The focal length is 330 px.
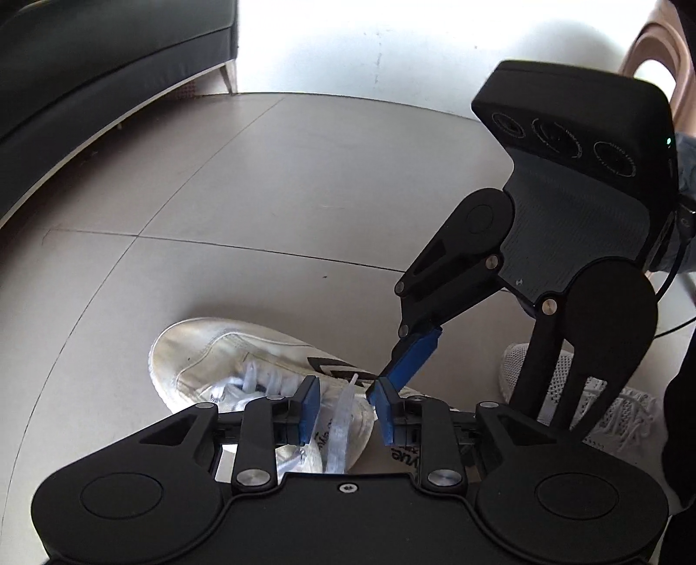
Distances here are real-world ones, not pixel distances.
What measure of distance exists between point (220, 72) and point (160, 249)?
2.404 feet

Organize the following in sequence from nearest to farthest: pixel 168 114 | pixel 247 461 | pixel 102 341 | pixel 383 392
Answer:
pixel 247 461, pixel 383 392, pixel 102 341, pixel 168 114

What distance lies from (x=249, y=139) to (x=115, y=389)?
51.9cm

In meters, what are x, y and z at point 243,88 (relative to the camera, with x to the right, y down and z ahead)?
(-0.330, -0.645, 0.772)

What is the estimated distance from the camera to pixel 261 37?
63.9 centimetres

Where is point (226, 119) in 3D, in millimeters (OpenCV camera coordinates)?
(-303, -444, 641)

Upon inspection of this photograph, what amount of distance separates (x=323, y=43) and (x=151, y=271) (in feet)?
2.425

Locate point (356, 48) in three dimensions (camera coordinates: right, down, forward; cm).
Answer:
(0.4, -67.2, 65.7)

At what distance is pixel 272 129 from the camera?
600mm

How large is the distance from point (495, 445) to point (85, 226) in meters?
0.598

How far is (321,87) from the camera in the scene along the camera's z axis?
75.9 centimetres

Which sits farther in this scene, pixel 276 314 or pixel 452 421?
pixel 276 314

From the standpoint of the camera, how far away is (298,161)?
51.5cm

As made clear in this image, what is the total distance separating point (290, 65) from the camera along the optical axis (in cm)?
71.1

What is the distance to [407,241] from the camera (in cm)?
40.0

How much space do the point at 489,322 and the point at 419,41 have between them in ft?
2.471

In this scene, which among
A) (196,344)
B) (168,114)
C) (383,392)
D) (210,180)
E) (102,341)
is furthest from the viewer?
(168,114)

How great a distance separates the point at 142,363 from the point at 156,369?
93 mm

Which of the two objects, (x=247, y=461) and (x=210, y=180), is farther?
(x=210, y=180)

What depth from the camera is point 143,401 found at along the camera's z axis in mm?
251

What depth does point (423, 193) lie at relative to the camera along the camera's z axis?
18.68 inches

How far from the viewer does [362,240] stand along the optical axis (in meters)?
0.397

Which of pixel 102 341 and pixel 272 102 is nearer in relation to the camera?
pixel 102 341
